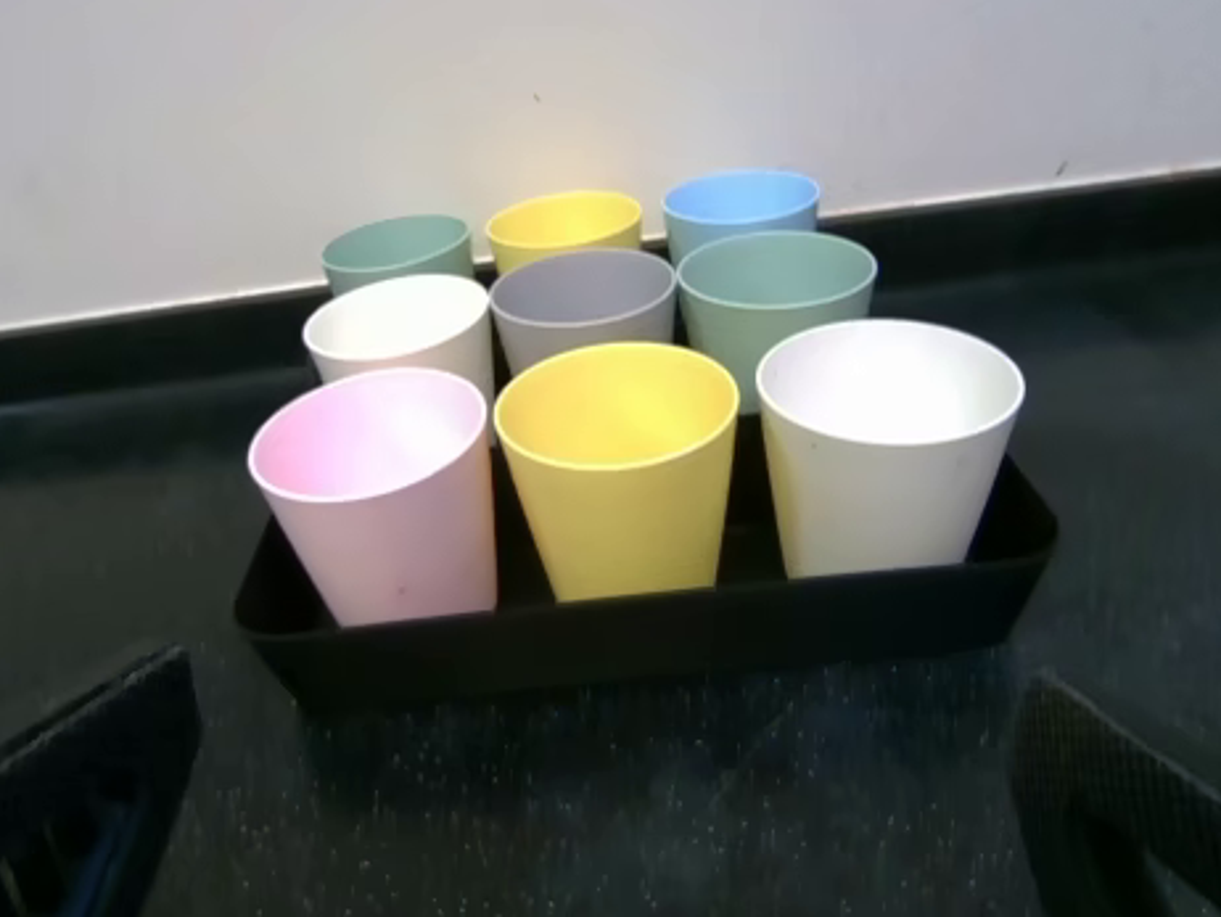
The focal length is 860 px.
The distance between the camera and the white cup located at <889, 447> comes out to 23.3 cm.
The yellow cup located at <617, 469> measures 6.5 cm across.
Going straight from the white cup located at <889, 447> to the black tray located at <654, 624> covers 8.8 cm.
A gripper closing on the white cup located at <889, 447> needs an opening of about 6.7 cm.
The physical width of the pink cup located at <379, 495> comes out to 6.7 cm.
